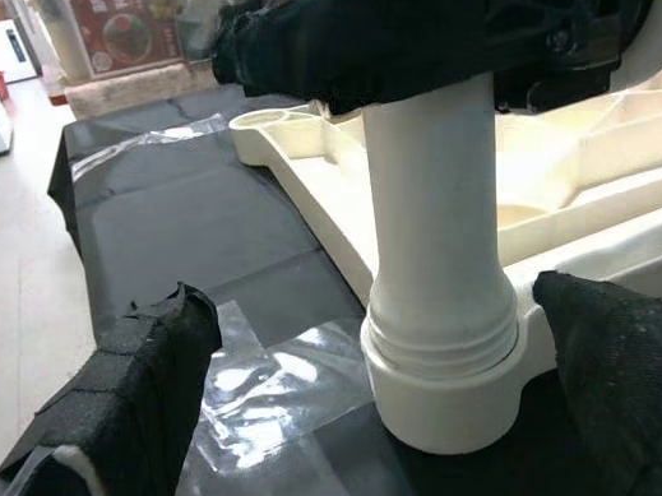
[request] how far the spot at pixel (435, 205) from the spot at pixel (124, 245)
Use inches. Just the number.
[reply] 11
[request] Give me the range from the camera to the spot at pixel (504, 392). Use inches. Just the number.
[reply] 6
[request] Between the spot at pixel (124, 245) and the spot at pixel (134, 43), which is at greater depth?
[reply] spot at pixel (134, 43)
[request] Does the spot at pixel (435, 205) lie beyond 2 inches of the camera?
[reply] yes
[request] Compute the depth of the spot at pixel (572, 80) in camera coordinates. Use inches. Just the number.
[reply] 5
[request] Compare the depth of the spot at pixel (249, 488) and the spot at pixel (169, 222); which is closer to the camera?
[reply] spot at pixel (249, 488)
